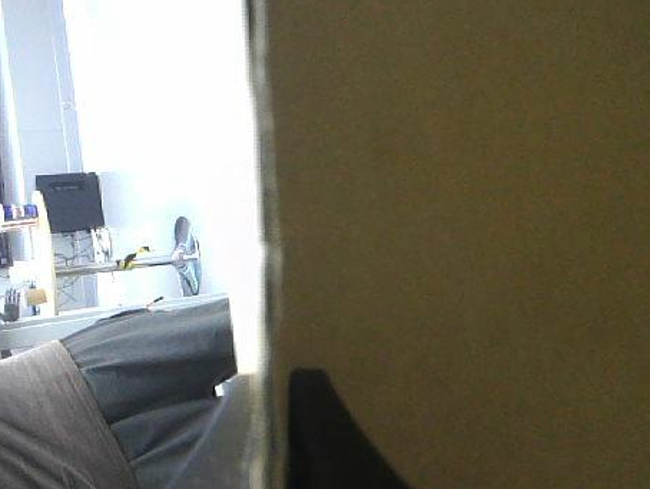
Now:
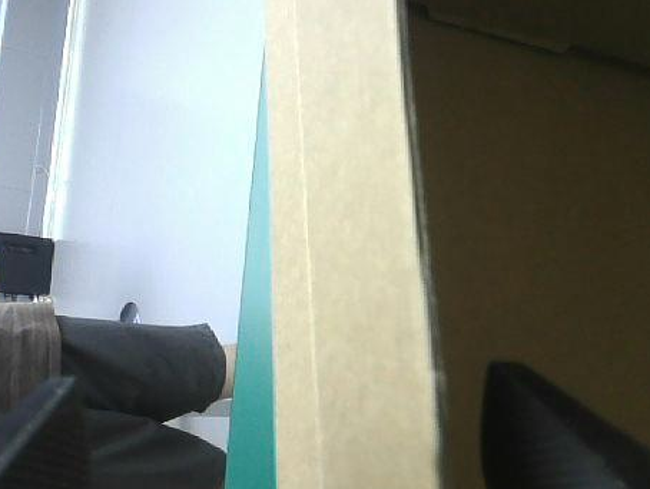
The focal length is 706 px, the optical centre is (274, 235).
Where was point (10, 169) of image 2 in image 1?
[38, 112]
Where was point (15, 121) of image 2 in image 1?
[30, 62]
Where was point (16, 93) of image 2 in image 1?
[25, 34]
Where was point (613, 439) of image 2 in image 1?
on the gripper
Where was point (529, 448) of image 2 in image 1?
on the gripper
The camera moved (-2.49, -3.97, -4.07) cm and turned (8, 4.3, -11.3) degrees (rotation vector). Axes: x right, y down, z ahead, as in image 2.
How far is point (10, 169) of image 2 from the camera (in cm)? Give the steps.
In image 1: (38, 112)
Lens distortion: small
Corrected for the turn = (38, 112) rotated by (-8, -4.3, 11.3) degrees = (2, 160)
Parallax in y = 160 - 169 = -9 px, too small to triangulate
Estimated depth ≈ 374.6 cm
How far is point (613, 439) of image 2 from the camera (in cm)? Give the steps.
In image 1: it moves with the camera, so can't triangulate
Estimated depth ≈ 9.0 cm
